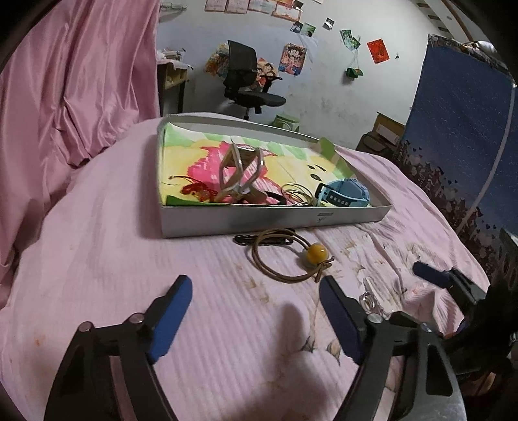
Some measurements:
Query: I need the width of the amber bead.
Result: Approx. 0.8 inches.
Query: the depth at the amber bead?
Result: Approx. 6.3 inches.
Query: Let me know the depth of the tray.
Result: Approx. 7.2 inches.
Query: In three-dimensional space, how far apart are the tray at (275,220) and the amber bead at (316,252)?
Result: Approx. 1.9 inches.
